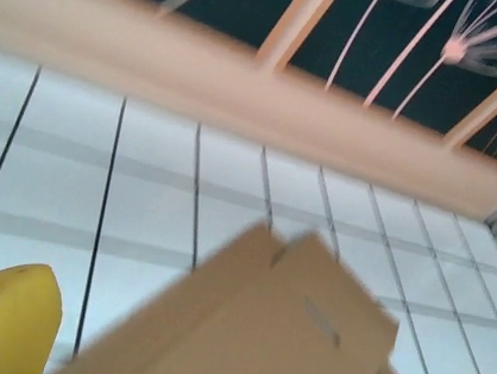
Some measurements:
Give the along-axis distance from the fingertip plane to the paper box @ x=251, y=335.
The paper box @ x=251, y=335: 0.248 m.
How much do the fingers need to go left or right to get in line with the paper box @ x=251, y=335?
Maybe 0.035 m to the left.
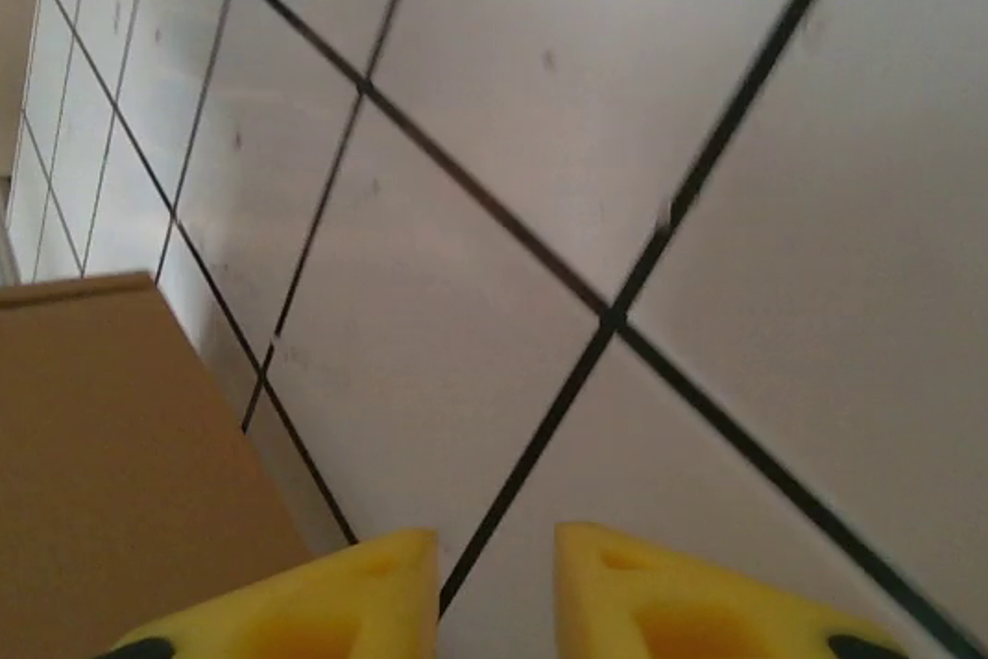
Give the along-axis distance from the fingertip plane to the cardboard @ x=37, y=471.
The cardboard @ x=37, y=471: 0.080 m.
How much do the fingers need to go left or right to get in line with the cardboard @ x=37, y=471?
Maybe 0.118 m to the left.
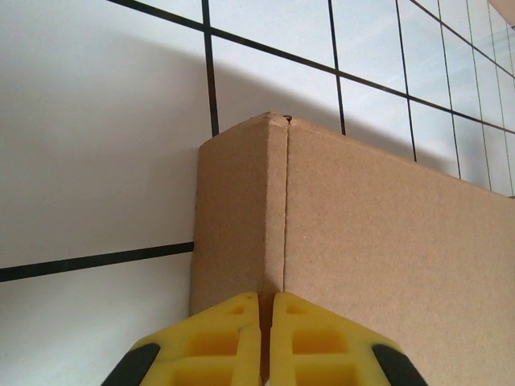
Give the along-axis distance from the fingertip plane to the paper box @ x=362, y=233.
The paper box @ x=362, y=233: 0.033 m.
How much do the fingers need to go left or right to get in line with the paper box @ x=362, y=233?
Maybe 0.039 m to the right.
